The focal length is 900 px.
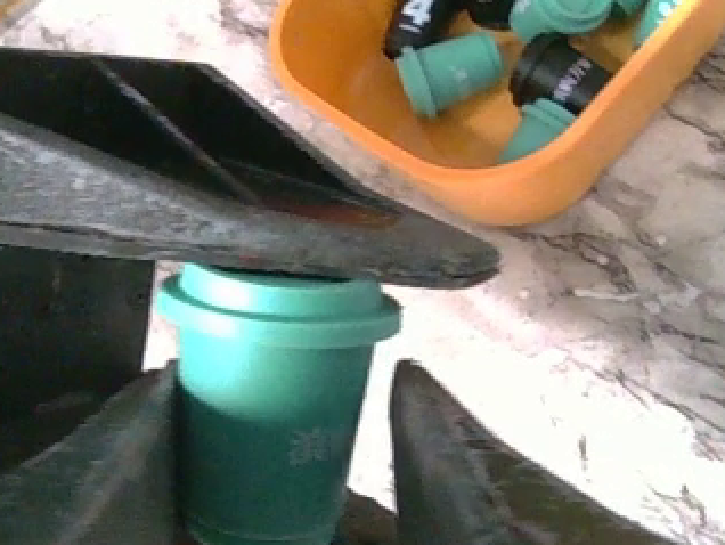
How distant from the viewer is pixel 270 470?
129 mm

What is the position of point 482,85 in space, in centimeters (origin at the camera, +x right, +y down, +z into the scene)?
(5.3, -8.3, 40.5)

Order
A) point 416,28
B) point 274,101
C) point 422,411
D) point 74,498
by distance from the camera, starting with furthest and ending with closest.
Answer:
point 274,101, point 416,28, point 422,411, point 74,498

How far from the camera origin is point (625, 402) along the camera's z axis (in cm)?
34.5

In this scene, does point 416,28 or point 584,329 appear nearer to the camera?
point 584,329

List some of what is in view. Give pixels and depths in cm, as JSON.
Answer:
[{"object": "orange-yellow shallow plastic basket", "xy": [603, 165], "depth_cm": 36.9}]

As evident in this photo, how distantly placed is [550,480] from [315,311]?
0.041 m

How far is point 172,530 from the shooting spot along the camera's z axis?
5.16 inches

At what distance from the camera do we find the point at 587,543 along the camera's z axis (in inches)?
3.07

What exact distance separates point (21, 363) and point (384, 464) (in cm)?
22.7

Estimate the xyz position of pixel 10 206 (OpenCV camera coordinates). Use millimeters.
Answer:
(-48, -9, 120)

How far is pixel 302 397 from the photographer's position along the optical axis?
126 mm

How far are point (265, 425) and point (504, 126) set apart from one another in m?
0.304

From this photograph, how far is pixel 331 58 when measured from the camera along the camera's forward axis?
0.431 meters

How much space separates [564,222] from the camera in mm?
386

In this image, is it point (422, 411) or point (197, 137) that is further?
point (197, 137)

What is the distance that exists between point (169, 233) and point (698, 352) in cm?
27.0

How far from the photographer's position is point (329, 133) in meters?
0.452
